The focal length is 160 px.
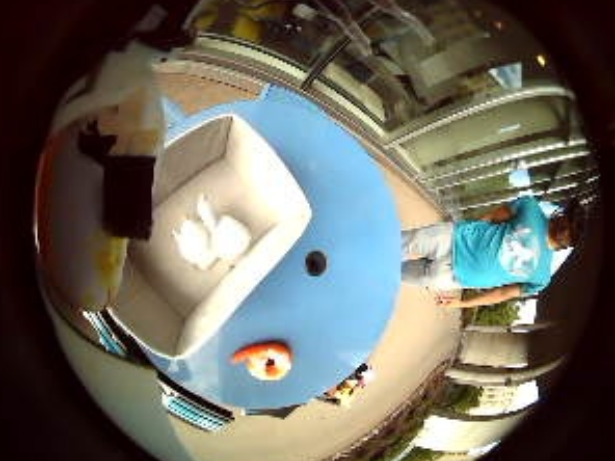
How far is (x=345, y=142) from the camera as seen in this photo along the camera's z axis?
21.99 inches

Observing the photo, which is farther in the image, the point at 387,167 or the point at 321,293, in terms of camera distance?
the point at 387,167

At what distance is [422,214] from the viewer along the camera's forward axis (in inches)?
102.08

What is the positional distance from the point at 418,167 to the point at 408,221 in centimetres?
98.2

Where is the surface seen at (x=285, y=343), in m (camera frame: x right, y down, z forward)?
(-0.064, 0.318, 0.385)

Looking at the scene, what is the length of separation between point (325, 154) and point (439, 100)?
2.333m

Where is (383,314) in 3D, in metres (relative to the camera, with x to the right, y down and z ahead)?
(0.332, 0.384, 0.610)

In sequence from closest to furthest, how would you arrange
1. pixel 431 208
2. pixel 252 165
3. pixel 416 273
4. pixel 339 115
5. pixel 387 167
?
pixel 252 165 → pixel 416 273 → pixel 339 115 → pixel 387 167 → pixel 431 208

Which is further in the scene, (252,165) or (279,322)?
(279,322)

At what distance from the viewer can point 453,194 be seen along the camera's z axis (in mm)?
2594

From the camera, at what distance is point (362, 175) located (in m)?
0.590

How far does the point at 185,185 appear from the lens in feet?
0.925

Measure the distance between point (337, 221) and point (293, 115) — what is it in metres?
0.394

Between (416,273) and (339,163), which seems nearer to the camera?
(339,163)

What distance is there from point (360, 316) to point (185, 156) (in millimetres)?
686

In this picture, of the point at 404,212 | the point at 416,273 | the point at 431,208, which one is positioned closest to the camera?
the point at 416,273

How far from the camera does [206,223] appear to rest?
9.07 inches

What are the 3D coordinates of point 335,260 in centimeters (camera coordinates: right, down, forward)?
(8.8, 9.7, 48.8)

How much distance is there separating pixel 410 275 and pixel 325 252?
0.781 metres

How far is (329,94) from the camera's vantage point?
1252 millimetres

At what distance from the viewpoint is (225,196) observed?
327 millimetres

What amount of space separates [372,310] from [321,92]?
5.993 ft

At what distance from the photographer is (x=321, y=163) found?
1.593 feet
